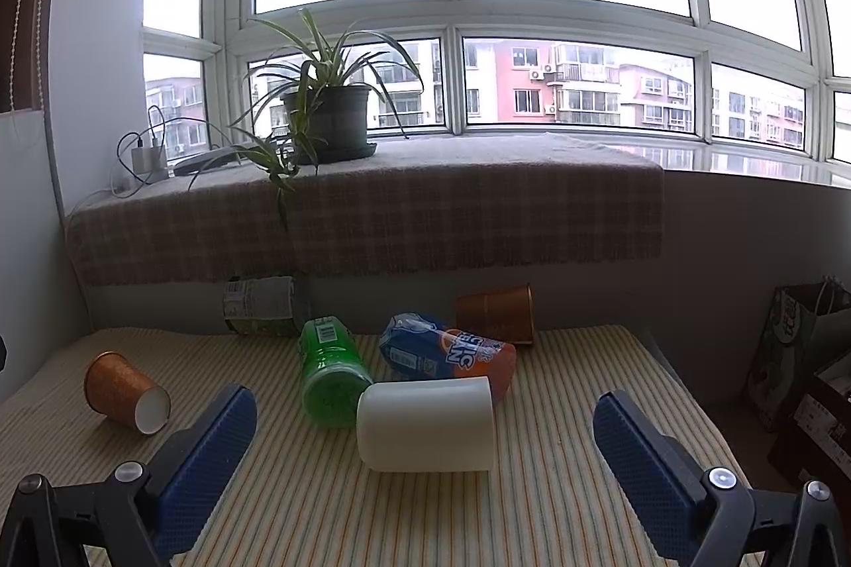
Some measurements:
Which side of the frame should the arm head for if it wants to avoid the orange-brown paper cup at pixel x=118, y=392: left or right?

Right

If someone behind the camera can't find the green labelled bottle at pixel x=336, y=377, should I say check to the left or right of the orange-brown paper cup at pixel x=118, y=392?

Right

